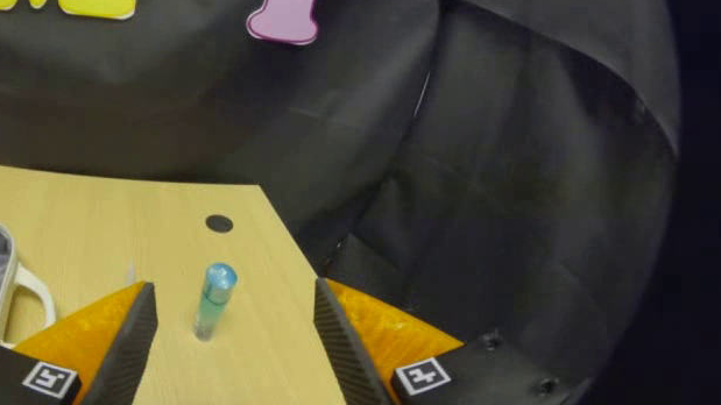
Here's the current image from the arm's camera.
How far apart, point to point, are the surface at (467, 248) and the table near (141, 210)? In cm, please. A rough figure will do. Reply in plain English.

The Euclidean distance from the surface at (467, 248) to the table near (141, 210) measures 76 cm.

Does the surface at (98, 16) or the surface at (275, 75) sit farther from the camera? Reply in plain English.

Given the surface at (98, 16) and the surface at (275, 75), the farther one from the lens is the surface at (275, 75).

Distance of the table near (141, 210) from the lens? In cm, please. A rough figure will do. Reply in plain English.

From where the picture was taken, the table near (141, 210) is about 64 cm away.

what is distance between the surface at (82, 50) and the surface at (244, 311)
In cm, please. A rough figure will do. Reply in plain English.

A straight line from the surface at (82, 50) to the surface at (244, 311) would be 58 cm long.

